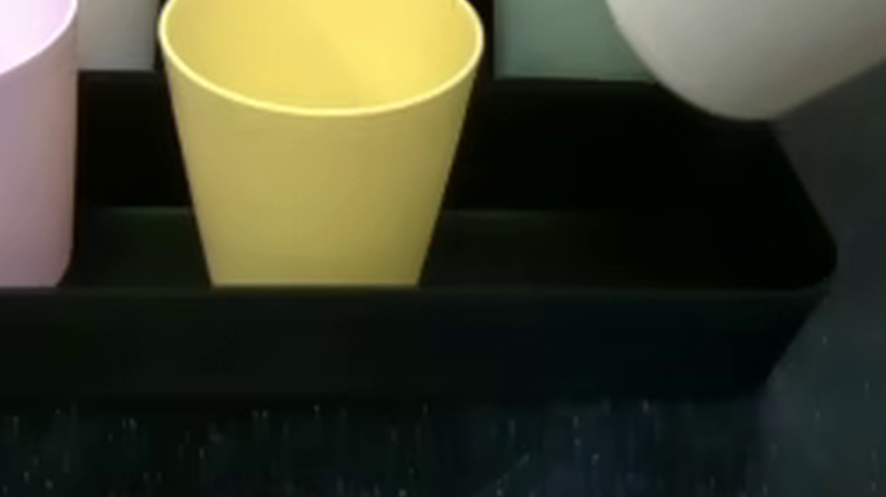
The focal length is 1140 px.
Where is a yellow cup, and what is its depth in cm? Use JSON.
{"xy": [316, 40], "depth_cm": 29.4}
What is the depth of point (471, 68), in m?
0.248
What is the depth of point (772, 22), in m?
0.215
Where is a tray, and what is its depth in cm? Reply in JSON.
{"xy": [653, 239], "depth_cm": 34.2}
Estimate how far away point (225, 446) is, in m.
0.271
